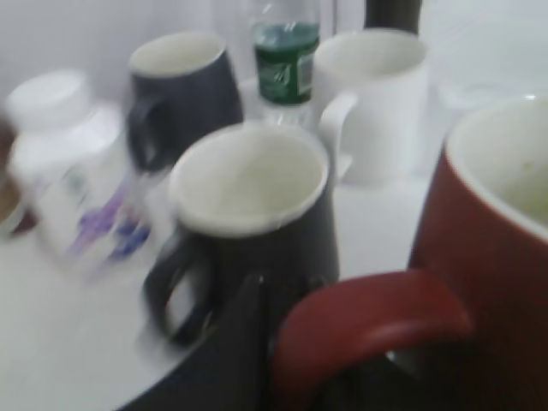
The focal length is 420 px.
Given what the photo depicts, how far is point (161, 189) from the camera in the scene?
33.9 centimetres

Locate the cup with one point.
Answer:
(501, 258)

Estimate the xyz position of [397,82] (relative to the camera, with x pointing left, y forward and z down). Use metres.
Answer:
(-0.076, 0.260, -0.067)

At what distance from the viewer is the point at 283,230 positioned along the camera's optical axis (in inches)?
7.04

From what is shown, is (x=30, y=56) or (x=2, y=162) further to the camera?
(x=30, y=56)

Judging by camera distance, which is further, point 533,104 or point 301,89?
point 301,89

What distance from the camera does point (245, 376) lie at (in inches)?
2.76

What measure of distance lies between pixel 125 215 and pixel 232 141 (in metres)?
0.077

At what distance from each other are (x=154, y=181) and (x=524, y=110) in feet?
0.948

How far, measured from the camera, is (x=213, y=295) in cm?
19.1

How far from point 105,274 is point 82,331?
35mm

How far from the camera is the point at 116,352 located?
23.9 cm

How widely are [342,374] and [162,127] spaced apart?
0.273 metres

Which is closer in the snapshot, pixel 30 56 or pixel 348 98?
pixel 348 98

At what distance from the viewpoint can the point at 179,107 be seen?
1.006 ft

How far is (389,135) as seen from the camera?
279 mm

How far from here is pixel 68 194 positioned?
0.221m

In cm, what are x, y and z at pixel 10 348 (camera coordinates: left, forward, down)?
(15.4, 24.9, 9.2)
